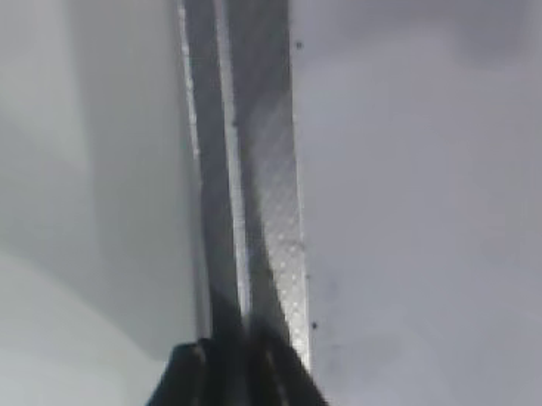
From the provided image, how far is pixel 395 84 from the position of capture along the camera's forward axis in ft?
0.39

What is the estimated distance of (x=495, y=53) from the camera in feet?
0.39

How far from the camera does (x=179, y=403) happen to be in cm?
9.4

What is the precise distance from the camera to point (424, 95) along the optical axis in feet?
0.39
